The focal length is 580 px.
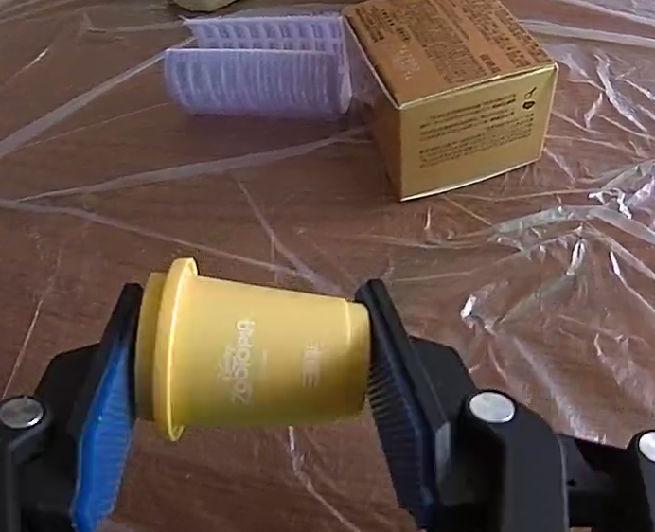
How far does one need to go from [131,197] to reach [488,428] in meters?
0.177

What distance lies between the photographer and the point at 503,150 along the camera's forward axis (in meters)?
0.192

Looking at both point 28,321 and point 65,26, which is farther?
point 65,26

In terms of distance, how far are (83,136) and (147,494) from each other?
0.531 ft

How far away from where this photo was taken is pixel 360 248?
0.193 meters

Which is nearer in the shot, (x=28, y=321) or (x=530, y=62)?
(x=530, y=62)

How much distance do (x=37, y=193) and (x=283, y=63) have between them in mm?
118

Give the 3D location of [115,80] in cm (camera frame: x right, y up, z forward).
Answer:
(-10.3, 8.9, 26.0)

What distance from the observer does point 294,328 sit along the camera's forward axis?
0.106 m

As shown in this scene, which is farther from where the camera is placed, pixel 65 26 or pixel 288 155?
pixel 65 26

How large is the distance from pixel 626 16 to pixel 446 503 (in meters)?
0.270

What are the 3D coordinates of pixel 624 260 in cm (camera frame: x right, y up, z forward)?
(9.9, -0.2, 17.7)

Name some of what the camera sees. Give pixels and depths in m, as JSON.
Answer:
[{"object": "yellow plastic capsule cup", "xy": [256, 354], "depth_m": 0.102}]

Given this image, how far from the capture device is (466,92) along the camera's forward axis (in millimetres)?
165

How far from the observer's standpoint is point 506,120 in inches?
7.09

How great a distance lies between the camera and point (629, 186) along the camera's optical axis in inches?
7.57

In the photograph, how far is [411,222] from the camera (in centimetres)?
19.7

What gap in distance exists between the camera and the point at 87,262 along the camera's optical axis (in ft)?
0.659
